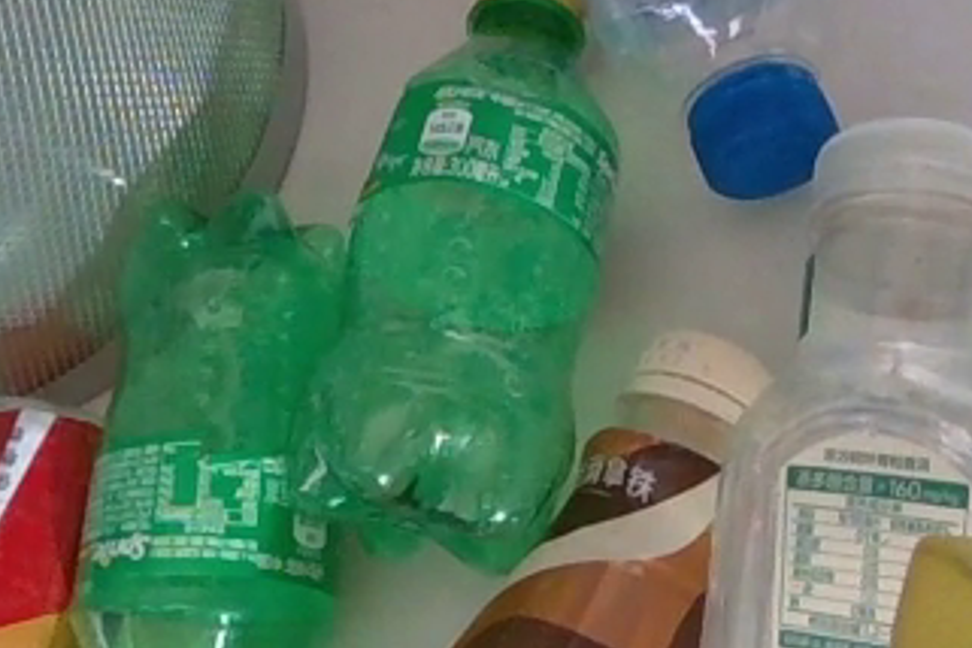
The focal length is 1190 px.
Operator: Should the green bottle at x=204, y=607 go left or right if it is to be horizontally centred in this photo?
Robot: Right
Operator: The blue cap at x=761, y=122 is fixed in place; which horizontal direction should the green bottle be shifted to reach it?
Robot: Right
Operator: Does the blue cap at x=761, y=122 measure less than 2 cm in width?
Robot: No
Operator: In the photo, does the white cap at x=888, y=155 lie right or left of the green bottle?
Robot: Right
Operator: With respect to the picture, does the white cap at x=888, y=155 head down or up to reach the green bottle?
Robot: Down
Operator: Regarding the picture, is the green bottle down or up from the blue cap at x=761, y=122?
Robot: Down
